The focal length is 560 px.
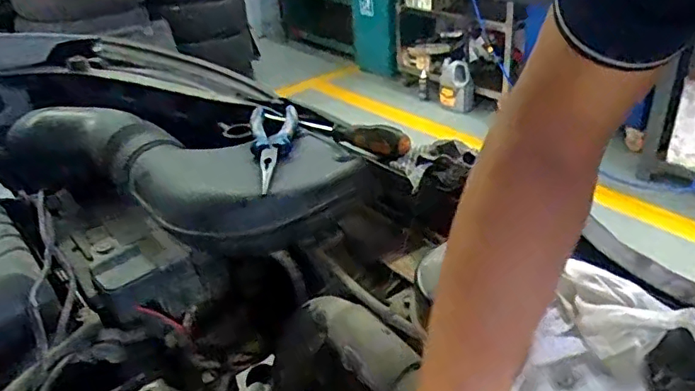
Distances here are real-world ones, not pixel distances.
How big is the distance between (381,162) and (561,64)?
0.975 feet

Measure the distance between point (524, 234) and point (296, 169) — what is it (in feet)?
1.018

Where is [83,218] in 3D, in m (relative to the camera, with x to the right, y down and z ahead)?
(-0.374, 0.032, 0.814)

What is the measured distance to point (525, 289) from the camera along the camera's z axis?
370 millimetres

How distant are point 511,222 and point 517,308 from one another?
5.7 cm

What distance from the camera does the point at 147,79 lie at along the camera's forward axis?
857mm

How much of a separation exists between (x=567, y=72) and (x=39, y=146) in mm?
713

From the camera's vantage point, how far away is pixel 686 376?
345mm

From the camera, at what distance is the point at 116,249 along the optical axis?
0.649m

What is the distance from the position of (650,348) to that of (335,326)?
0.273 metres

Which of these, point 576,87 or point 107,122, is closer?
point 576,87

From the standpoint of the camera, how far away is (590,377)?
14.06 inches

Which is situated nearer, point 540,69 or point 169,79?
point 540,69

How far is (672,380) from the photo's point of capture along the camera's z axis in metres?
0.344

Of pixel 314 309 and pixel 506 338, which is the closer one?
pixel 506 338

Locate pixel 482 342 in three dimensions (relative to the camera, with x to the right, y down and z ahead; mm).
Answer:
(89, 97, 366)

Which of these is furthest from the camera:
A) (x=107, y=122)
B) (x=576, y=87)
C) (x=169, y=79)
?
(x=169, y=79)

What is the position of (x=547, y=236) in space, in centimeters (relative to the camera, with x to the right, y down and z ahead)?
(13.5, 2.8, 37.2)

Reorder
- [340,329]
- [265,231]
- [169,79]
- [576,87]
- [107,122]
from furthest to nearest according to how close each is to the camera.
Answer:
[169,79]
[107,122]
[265,231]
[340,329]
[576,87]

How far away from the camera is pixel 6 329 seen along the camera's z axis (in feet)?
1.870

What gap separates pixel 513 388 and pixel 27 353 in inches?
19.19

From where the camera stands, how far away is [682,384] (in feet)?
1.123

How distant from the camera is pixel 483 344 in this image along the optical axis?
365 mm
